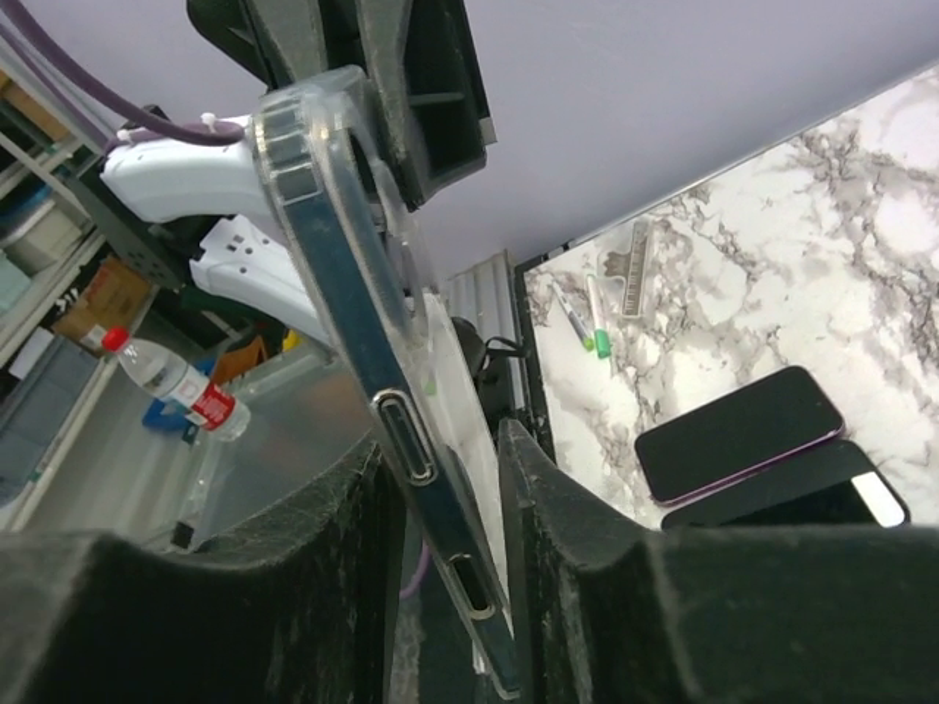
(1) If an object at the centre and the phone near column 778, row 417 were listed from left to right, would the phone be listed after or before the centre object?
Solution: after
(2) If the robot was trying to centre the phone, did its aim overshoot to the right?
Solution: no
